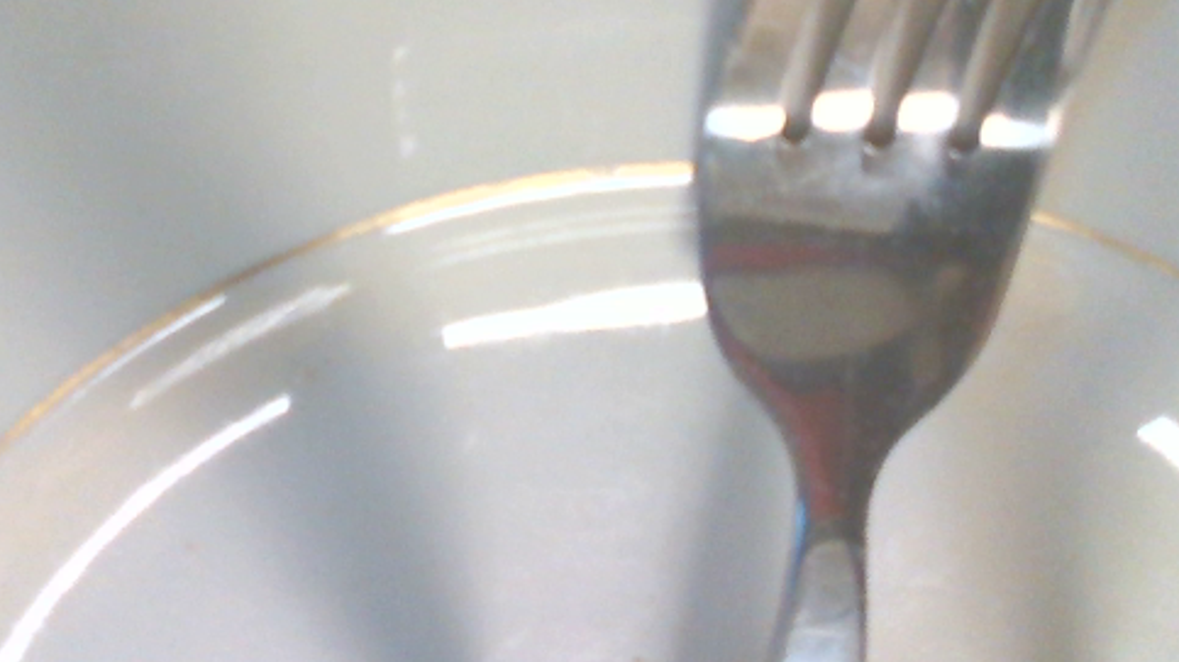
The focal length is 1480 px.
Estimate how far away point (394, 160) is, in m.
0.122
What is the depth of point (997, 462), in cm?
13.5
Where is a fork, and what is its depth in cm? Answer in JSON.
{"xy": [884, 116], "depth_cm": 11.8}
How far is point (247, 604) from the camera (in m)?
0.139
